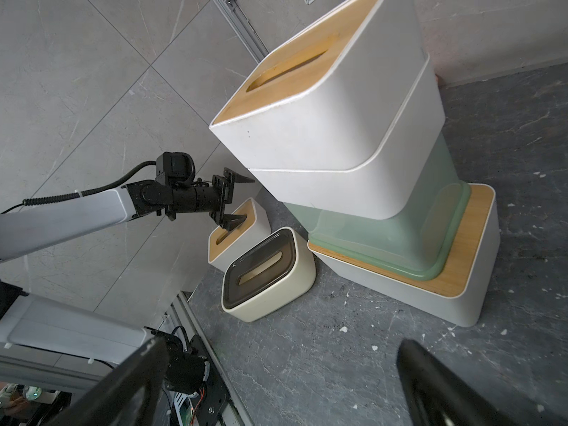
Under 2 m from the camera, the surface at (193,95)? Yes
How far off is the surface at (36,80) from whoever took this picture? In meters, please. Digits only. 0.514
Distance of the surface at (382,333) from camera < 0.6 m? Yes
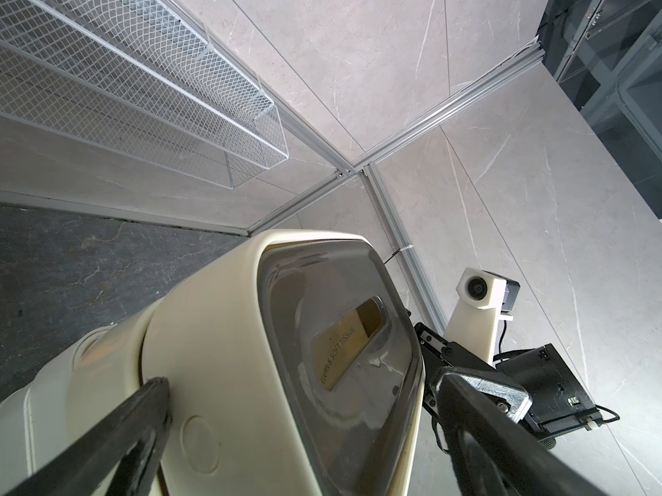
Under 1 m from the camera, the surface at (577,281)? Yes
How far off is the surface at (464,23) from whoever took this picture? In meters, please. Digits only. 0.544
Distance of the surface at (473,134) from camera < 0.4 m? No
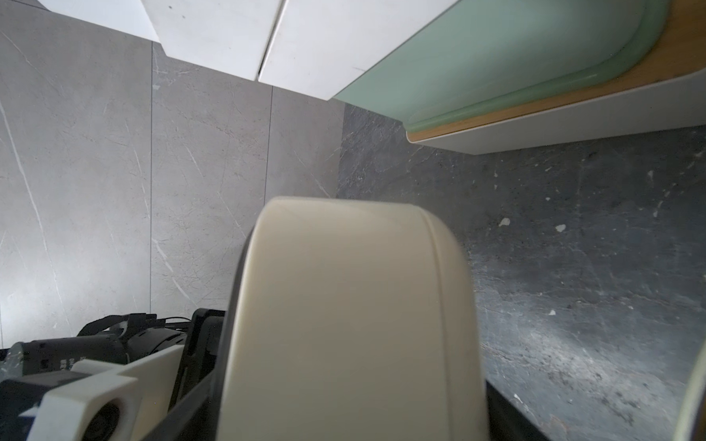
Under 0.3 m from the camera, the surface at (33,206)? No
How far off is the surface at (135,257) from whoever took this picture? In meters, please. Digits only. 0.597
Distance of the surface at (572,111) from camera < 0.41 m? Yes
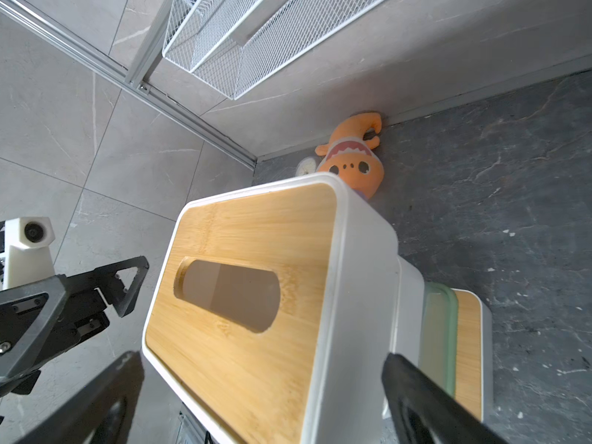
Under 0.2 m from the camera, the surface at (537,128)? No
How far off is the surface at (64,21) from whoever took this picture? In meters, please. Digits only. 0.472
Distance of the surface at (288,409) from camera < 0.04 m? No
